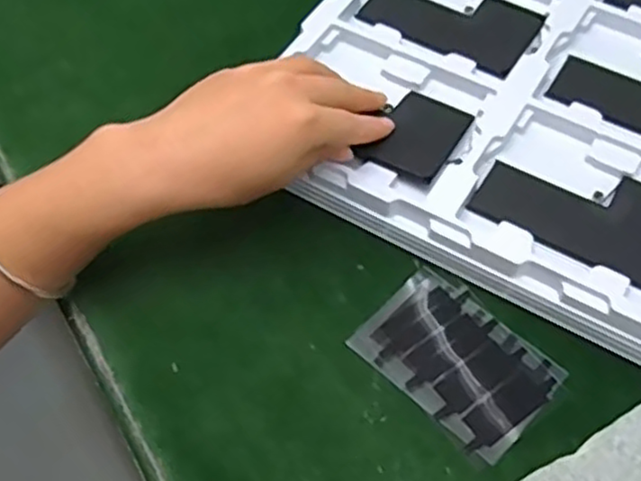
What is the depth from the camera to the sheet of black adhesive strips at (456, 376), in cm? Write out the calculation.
Edge pixels: (389, 299), (529, 425)
Physical size across the line of sight ≈ 9.7 cm
Size in pixels = √((529 − 389)² + (425 − 299)²) = 188 px
Focal length ≈ 690 px
Depth = focal length × physical size / size in pixels = 690 × 9.7 / 188 = 35.6 cm
